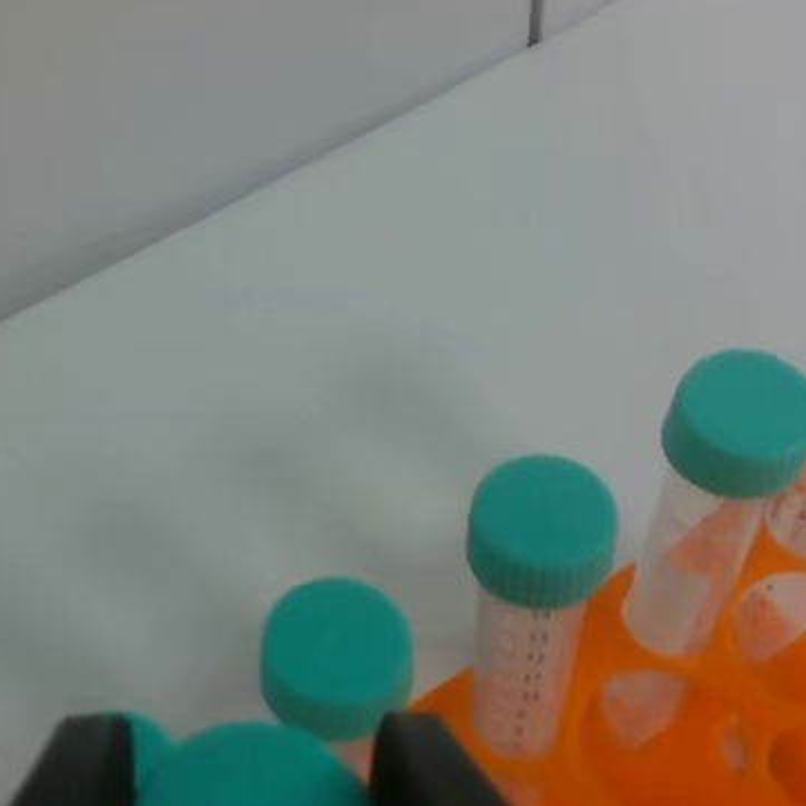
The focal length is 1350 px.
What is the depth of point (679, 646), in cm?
25.7
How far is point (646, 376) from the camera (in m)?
0.385
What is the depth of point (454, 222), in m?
0.428
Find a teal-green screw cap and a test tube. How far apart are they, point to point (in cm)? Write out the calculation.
Teal-green screw cap: at (545, 512), depth ~ 19.8 cm
Test tube: at (744, 416), depth ~ 20.5 cm
Offset across the image ~ 3.4 cm
Depth offset = 20.5 - 19.8 = 0.7 cm
Total distance = sqrt(offset across the image**2 + depth offset**2) = sqrt(3.4**2 + 0.7**2) = 3.5 cm
